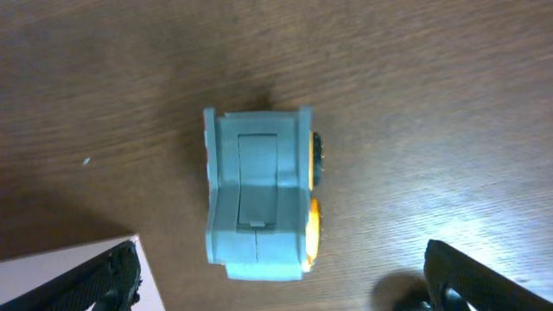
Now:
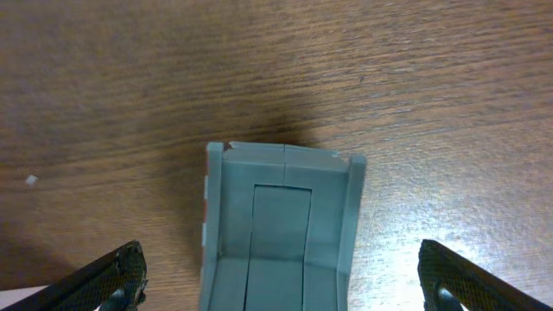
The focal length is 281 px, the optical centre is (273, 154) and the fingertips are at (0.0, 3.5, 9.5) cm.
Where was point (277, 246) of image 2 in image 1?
[258, 176]
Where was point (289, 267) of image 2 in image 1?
[267, 190]
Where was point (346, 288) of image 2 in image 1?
[307, 201]
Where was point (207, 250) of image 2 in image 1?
[211, 183]
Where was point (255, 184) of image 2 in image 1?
[238, 133]
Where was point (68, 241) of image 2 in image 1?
[118, 208]
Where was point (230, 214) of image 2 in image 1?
[223, 156]
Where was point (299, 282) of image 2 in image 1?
[274, 198]
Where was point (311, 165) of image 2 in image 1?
[275, 118]
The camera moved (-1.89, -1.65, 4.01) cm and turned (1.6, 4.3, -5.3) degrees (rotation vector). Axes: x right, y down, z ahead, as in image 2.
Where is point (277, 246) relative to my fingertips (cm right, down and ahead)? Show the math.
Match in image 1: (258, 176)
Lens distortion: small
Without the rotation = (258, 176) rotated by (-1.6, -4.3, 5.3) degrees = (234, 182)
Disparity in y = 182 − 246 = -64 px
Pixels from centre = 182 − 154 = 28 px
Depth = (focal length × move down − pixels from centre × move ahead) ÷ disparity = (281 × (-1.65) − 28 × 4.01) ÷ (-64) = (-463.65 − 112.28) ÷ (-64) = -575.93 ÷ (-64) = 9.0 cm
Right of the camera = (x − centre x) × depth ÷ focal length = (277 − 273) × 9.0 ÷ 281 = 0.1 cm
Down from the camera = (y − centre y) × depth ÷ focal length = (246 − 154) × 9.0 ÷ 281 = 2.9 cm
From the fingertips = (right, down, depth) − fingertips = (0.1, 2.9, 9.0) − (0.0, 3.5, 9.5) = (0.1, -0.6, -0.5) cm
Between the fingers? yes
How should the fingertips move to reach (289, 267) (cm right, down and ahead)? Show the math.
Match in image 1: (267, 190)
Lens distortion: small
Without the rotation = (267, 190) rotated by (-1.6, -4.3, 5.3) degrees = (242, 196)
Disparity in y = 196 − 267 = -71 px
Pixels from centre = 196 − 154 = 42 px
Depth = (focal length × move down − pixels from centre × move ahead) ÷ disparity = (281 × (-1.65) − 42 × 4.01) ÷ (-71) = (-463.65 − 168.42) ÷ (-71) = -632.07 ÷ (-71) = 8.9 cm
Right of the camera = (x − centre x) × depth ÷ focal length = (289 − 273) × 8.9 ÷ 281 = 0.5 cm
Down from the camera = (y − centre y) × depth ÷ focal length = (267 − 154) × 8.9 ÷ 281 = 3.6 cm
From the fingertips = (right, down, depth) − fingertips = (0.5, 3.6, 8.9) − (0.0, 3.5, 9.5) = (0.5, 0.1, -0.6) cm
Between the fingers? yes
